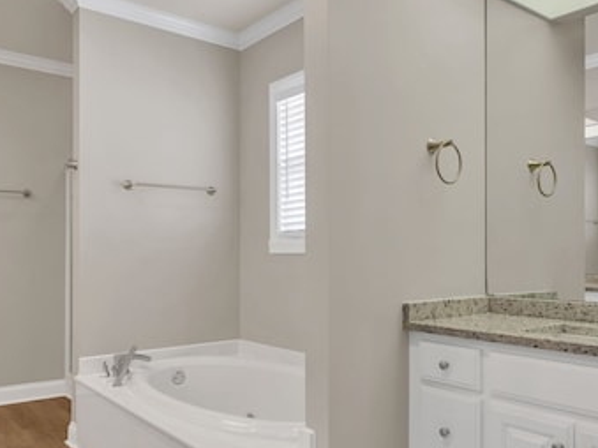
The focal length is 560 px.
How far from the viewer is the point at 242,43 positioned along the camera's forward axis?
376cm

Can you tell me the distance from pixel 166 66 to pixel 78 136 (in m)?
0.75

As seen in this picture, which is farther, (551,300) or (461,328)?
(551,300)

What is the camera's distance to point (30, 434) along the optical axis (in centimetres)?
321

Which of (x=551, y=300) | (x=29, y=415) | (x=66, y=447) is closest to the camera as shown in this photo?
(x=551, y=300)

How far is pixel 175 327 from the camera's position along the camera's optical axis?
11.3 feet

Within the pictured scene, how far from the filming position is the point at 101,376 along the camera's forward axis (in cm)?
297

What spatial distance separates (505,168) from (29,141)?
11.0 feet

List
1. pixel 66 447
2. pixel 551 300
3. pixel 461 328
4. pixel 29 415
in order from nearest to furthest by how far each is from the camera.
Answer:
pixel 461 328 < pixel 551 300 < pixel 66 447 < pixel 29 415

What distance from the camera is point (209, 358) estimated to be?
11.0ft

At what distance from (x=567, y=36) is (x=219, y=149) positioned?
7.02 feet

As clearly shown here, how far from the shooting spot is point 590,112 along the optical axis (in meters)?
2.20

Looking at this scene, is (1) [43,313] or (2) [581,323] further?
(1) [43,313]

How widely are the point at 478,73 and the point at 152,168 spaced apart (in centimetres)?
194

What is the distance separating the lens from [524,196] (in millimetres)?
2372

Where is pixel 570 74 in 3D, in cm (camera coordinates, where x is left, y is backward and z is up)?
(-104, -226, 57)

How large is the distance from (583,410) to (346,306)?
28.7 inches

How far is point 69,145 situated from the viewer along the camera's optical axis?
423 cm

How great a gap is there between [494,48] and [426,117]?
54cm

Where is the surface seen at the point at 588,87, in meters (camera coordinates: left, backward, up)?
(-1.08, -2.20, 0.51)

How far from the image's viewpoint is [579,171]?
2231 mm

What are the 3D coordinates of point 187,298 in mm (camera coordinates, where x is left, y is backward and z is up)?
(718, -3506, -483)

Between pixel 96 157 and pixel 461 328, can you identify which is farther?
pixel 96 157
